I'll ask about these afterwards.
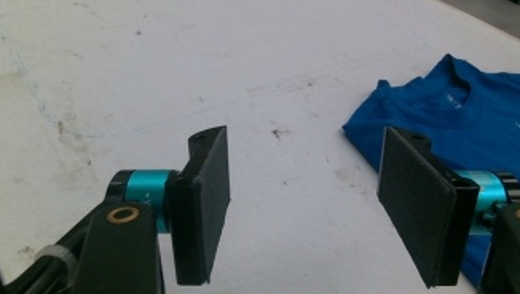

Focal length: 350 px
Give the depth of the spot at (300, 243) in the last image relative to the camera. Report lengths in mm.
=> 174
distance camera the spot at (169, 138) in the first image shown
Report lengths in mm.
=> 211
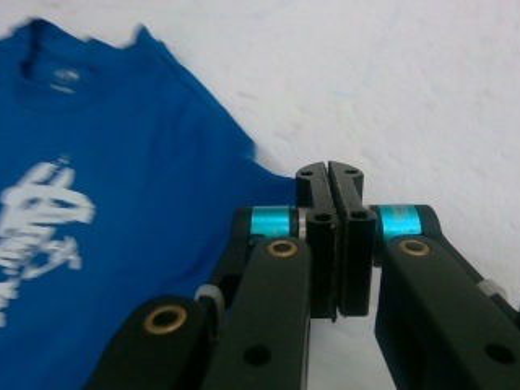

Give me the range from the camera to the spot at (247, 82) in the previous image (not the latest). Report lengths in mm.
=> 274
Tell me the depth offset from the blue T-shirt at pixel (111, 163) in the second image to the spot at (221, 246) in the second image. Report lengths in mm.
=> -46
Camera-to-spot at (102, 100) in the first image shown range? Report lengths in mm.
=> 225
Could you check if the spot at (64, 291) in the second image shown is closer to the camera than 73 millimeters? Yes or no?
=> No
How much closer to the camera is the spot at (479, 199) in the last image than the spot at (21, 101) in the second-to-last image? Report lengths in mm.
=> 79
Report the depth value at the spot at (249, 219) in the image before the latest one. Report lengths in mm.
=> 179
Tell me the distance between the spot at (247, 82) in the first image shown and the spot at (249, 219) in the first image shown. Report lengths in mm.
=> 130
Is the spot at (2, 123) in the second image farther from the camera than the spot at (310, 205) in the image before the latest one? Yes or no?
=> Yes
